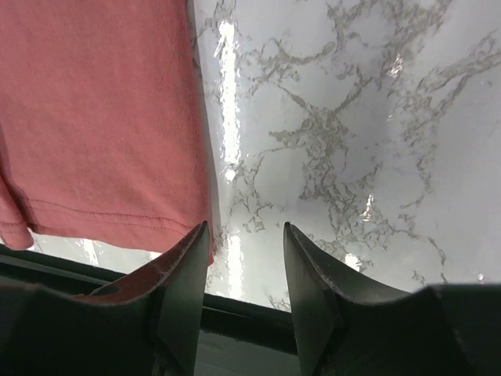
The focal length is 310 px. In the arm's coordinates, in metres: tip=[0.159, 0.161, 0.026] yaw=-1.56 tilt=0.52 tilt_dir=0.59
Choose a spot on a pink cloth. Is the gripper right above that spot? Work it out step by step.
Pink cloth: pixel (103, 150)
Where the gripper would land: (254, 214)
Gap right in the picture ≈ -0.089 m
Gap up in the picture ≈ 0.029 m
Picture right, in the arm's axes = (cos(yaw), sin(yaw)) = (cos(-1.56), sin(-1.56)) = (0.011, -1.000)
Picture up, in the arm's axes = (-sin(yaw), cos(yaw)) = (1.000, 0.011)
Move = gap right * picture right + gap up * picture up = -0.089 * (0.011, -1.000) + 0.029 * (1.000, 0.011) = (0.028, 0.089) m
Target = tip + move = (0.159, 0.161) + (0.028, 0.089) = (0.187, 0.250) m
Distance to move = sqrt(0.028^2 + 0.089^2) = 0.093 m
Lined up (within 0.02 m)? 0.093 >= 0.02, so no
